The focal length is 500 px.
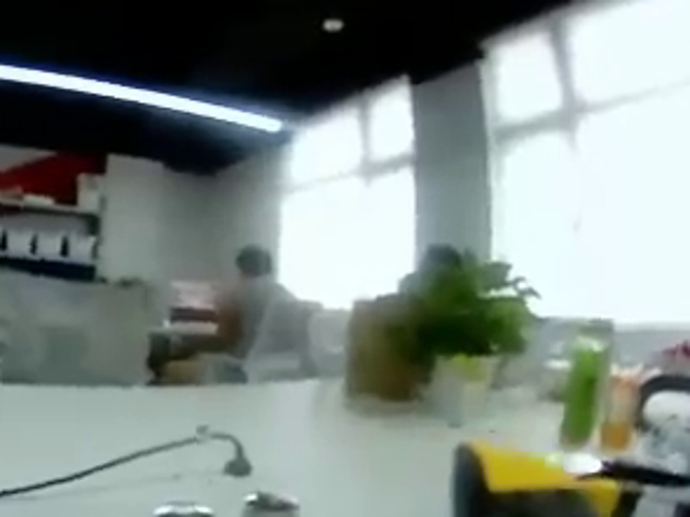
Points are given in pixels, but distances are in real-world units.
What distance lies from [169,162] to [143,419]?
4.886 meters

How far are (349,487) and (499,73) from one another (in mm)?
2872

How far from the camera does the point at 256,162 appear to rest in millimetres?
4952

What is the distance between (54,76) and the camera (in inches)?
114.48

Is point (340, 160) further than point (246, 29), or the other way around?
point (340, 160)

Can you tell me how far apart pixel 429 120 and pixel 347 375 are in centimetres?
239.8

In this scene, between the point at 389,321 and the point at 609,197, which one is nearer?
the point at 389,321

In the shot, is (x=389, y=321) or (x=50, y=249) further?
(x=50, y=249)

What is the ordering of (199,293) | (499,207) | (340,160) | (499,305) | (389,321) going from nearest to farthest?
(499,305) → (389,321) → (499,207) → (199,293) → (340,160)

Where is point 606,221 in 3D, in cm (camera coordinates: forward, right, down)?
(234.1, 142.5, -17.5)

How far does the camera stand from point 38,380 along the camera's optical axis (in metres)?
1.279

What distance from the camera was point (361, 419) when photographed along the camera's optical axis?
1004mm

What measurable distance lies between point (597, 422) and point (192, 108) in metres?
3.718

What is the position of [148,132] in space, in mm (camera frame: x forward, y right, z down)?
(5044, -2164, -1437)

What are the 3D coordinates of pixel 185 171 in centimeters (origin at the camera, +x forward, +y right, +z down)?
(531.0, -179.5, -99.7)

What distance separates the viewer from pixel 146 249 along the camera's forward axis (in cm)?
485.0

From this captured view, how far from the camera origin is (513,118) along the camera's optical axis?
2807mm

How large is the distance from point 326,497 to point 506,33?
296.4cm

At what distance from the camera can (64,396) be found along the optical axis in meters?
0.892

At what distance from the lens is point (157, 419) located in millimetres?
848

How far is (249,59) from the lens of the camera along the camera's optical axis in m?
3.295

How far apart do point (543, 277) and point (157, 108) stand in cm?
400.9

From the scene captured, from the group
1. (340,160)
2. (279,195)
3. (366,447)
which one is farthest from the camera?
(279,195)
